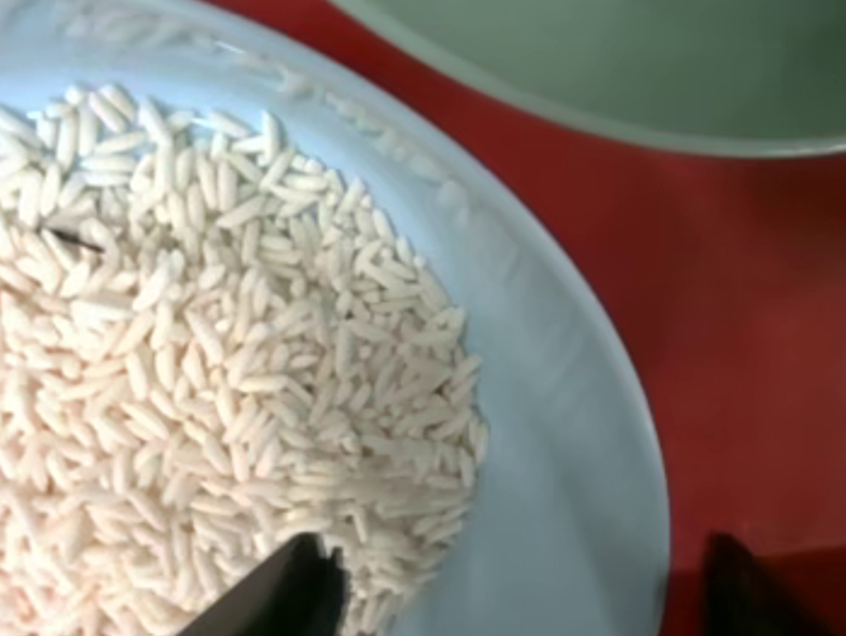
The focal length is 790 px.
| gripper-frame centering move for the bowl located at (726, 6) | 2.9 centimetres right, 6.1 centimetres up |
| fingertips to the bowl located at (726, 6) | 8.0 centimetres |
